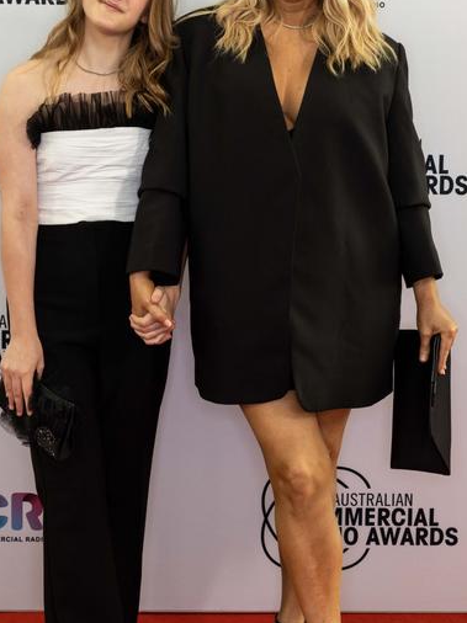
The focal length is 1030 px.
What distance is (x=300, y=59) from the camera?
2.50m

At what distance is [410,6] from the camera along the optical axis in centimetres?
309

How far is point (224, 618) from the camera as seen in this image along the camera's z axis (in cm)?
332

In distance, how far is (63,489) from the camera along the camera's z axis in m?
2.46

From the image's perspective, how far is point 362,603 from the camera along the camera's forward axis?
3.38 meters

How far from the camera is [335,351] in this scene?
2.48m

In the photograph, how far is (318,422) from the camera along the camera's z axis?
2.62 metres

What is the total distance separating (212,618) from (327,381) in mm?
1206

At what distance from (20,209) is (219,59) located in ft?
1.95

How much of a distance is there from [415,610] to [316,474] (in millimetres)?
1119

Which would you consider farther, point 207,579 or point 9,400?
point 207,579

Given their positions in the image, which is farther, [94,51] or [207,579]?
[207,579]

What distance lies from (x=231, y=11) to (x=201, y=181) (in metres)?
0.43

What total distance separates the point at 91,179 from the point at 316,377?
2.33 ft

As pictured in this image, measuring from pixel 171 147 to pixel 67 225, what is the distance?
1.03 ft

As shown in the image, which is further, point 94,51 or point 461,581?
point 461,581

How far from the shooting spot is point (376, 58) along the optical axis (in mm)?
2505

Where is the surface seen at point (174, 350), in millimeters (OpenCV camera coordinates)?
(-185, 120, 3238)

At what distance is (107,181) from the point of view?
2464 millimetres

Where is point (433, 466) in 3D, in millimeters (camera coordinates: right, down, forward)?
(505, 390, 2641)

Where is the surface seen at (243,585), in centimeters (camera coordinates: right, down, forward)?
(3, 87, 336)
